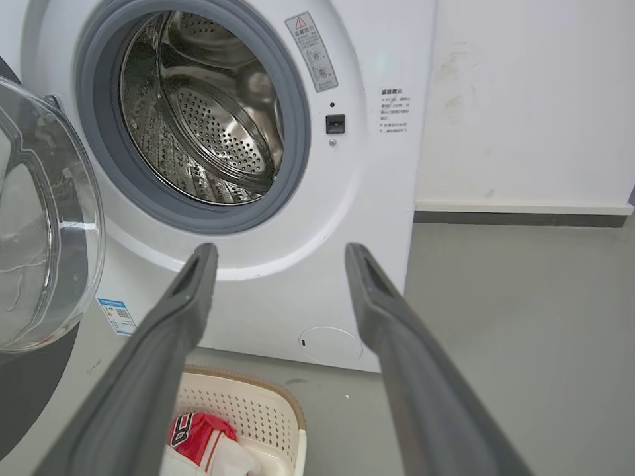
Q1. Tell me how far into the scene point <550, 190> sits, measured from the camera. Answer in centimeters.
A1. 99.8

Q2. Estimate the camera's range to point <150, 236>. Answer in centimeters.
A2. 54.2

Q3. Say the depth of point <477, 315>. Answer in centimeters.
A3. 77.9

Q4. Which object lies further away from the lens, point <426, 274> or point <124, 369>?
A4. point <426, 274>

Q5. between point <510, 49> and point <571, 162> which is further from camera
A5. point <571, 162>

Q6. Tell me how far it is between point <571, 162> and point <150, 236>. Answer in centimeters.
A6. 106.7

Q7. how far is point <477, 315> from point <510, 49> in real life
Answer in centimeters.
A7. 62.9

